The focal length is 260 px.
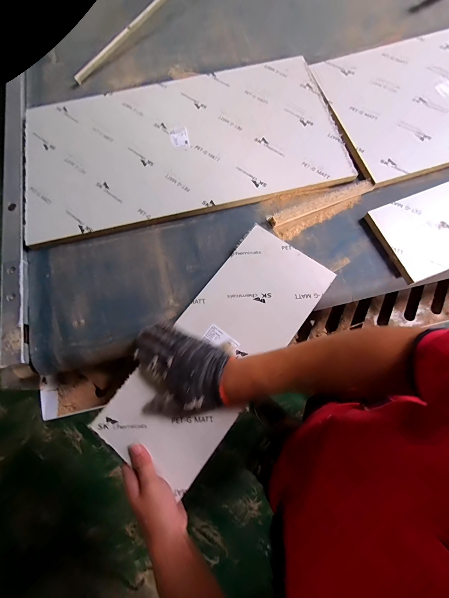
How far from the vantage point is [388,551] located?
20.1 centimetres

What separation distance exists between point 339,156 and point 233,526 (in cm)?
154.1

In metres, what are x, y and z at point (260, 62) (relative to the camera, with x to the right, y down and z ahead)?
(0.094, -0.620, 0.687)

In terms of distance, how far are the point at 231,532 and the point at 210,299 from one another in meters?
1.330

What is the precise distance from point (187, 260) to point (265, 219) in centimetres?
18.2

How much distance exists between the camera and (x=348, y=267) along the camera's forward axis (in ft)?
1.655

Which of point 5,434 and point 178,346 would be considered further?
point 5,434

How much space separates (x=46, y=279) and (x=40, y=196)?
19.2 centimetres

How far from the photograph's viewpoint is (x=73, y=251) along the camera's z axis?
0.541m

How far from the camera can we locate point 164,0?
0.706m

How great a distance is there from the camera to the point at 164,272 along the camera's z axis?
1.689ft

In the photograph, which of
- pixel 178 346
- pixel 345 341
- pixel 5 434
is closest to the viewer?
pixel 345 341

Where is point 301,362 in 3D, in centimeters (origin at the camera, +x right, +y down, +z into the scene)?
(10.1, 8.2, 34.2)

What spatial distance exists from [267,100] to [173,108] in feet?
0.750

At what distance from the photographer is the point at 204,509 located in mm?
1256

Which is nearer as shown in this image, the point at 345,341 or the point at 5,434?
the point at 345,341

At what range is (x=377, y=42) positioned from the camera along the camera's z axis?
765 millimetres

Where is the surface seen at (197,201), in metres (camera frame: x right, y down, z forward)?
(-0.057, -0.204, 0.548)

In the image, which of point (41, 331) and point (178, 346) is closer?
point (178, 346)

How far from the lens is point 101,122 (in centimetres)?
62.4

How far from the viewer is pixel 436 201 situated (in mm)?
517

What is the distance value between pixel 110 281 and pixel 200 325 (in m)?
0.204

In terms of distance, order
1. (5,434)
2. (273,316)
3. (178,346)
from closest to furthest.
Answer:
(178,346), (273,316), (5,434)
